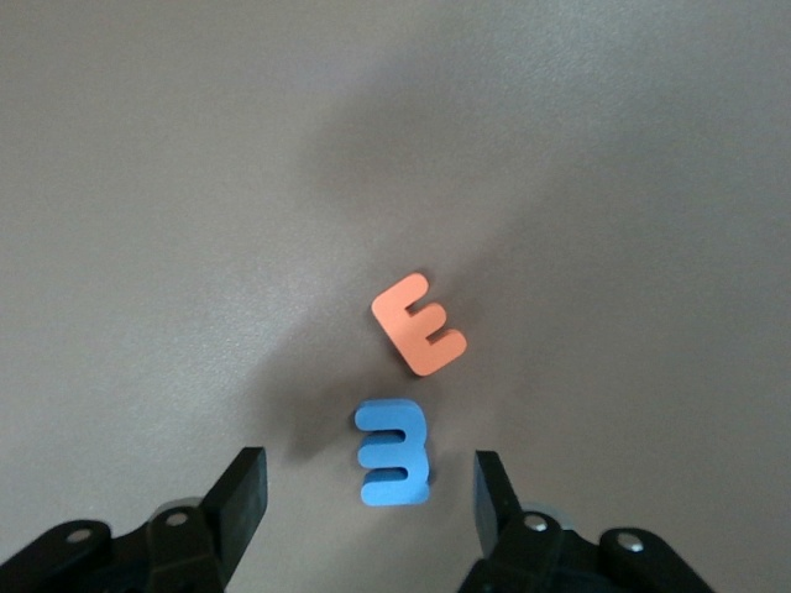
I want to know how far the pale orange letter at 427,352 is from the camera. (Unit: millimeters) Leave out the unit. 161
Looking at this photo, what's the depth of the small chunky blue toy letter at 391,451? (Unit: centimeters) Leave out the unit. 16.7
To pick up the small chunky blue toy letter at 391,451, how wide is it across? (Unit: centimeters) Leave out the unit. 2.3
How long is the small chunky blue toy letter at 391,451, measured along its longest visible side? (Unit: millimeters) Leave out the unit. 38
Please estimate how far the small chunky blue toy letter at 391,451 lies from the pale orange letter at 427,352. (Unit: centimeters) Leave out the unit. 3.8
